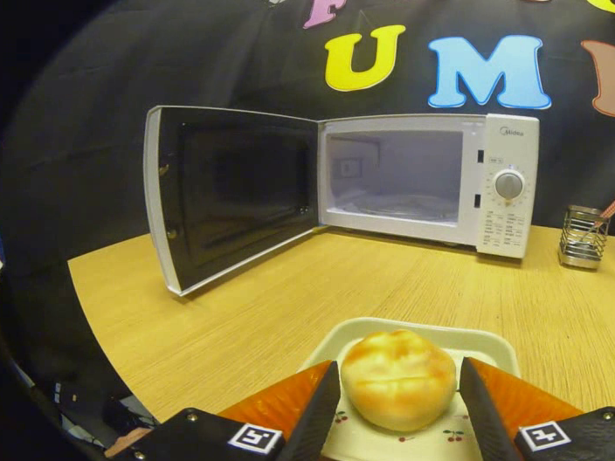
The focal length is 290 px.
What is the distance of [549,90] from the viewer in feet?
1.485

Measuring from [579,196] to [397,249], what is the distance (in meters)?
0.531

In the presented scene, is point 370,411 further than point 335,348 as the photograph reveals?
No

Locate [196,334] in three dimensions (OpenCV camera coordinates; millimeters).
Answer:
(-136, 127, 291)

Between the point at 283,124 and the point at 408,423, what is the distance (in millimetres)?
486

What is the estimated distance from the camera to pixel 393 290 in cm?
33.2

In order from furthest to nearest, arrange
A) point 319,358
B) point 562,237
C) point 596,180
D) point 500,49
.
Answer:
1. point 500,49
2. point 596,180
3. point 562,237
4. point 319,358

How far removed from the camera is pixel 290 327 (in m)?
0.282

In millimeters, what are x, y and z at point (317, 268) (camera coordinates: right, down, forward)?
(14, 67, 441)

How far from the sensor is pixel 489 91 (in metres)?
0.563

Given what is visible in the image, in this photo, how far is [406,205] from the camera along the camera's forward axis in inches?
25.20

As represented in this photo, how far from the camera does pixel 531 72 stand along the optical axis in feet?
1.537

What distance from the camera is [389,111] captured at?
2.550 ft

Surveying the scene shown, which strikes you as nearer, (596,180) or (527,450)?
(527,450)

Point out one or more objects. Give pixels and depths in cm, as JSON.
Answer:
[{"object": "wooden desk", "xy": [594, 329], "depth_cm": 16.4}, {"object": "cream plate", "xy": [437, 448], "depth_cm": 10.8}]

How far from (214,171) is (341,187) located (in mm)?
316

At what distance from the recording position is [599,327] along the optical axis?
162 millimetres

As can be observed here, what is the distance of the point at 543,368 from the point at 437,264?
258mm
